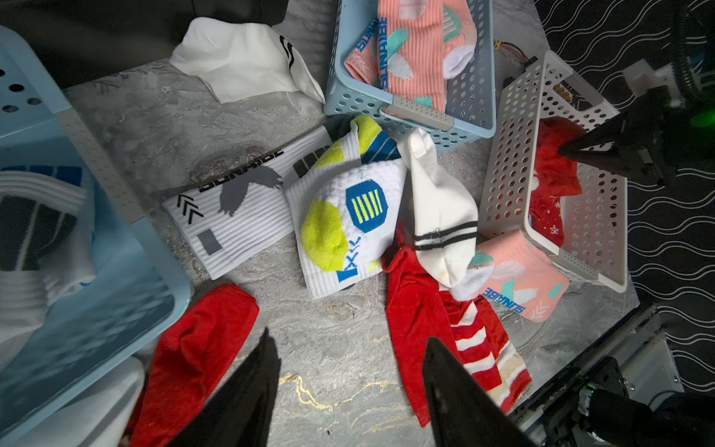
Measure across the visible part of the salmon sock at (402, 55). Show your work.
Actual span ≈ 8.1 cm
Endpoints: (378, 56), (442, 55)
Span in pixels = √((442 - 378)² + (56 - 55)²) = 64 px
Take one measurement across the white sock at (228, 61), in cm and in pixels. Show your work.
Actual span ≈ 13.7 cm
Endpoints: (172, 55), (308, 71)
Span in pixels = √((308 - 172)² + (71 - 55)²) = 137 px
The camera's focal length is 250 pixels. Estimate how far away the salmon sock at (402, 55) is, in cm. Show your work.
Distance = focal length · actual span / span in pixels = 250 · 8.1 / 64 = 31.6 cm
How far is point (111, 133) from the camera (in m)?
0.235
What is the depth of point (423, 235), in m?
0.277
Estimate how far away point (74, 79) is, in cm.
22.4
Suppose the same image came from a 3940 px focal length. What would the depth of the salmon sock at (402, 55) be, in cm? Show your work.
Distance = focal length · actual span / span in pixels = 3940 · 8.1 / 64 = 498.7 cm
